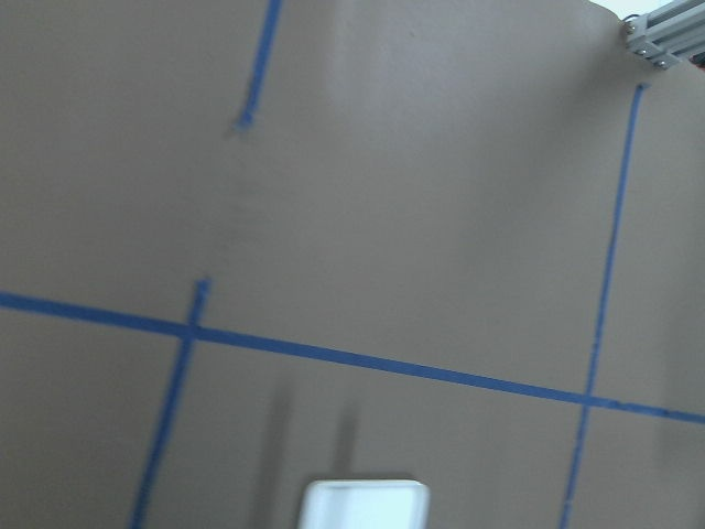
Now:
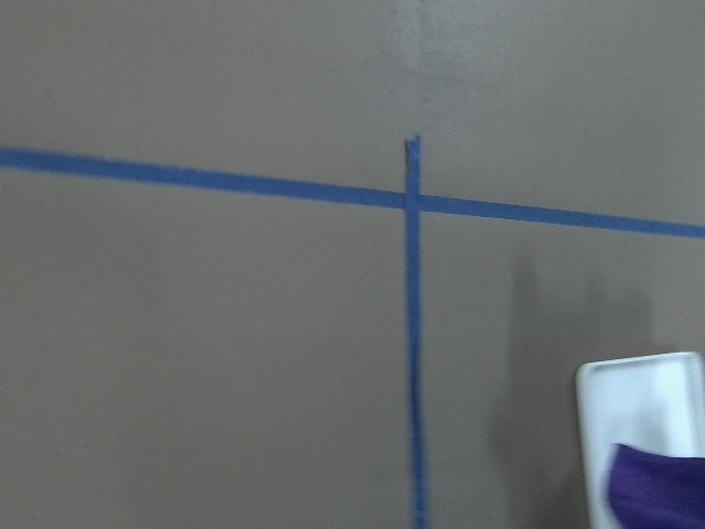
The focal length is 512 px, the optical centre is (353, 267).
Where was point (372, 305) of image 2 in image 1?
[235, 454]
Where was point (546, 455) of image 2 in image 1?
out of view
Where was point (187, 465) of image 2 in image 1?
out of view
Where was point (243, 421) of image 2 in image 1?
out of view
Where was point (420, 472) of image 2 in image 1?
out of view
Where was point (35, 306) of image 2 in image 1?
out of view
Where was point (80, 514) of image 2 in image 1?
out of view
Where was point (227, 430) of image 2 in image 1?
out of view
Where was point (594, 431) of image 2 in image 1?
out of view
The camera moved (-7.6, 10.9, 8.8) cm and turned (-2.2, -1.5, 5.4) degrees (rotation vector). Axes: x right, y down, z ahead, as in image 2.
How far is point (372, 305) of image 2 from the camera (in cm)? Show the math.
Same point in image 1: (235, 454)
Lens distortion: small
With the camera's turn undone = (235, 454) rotated by (2.2, 1.5, -5.4) degrees = (267, 441)
Disparity in y = 441 − 305 = 136 px
Pixels from centre = 441 − 267 = 174 px
Depth = (focal length × move down − pixels from centre × move ahead) ÷ disparity = (512 × 10.9 − 174 × 8.8) ÷ 136 = (5580.8 − 1531.2) ÷ 136 = 4049.6 ÷ 136 = 29.8 cm
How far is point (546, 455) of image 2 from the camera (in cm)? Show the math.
Same point in image 1: out of view, so can't triangulate
Estimated depth ≈ 33.0 cm
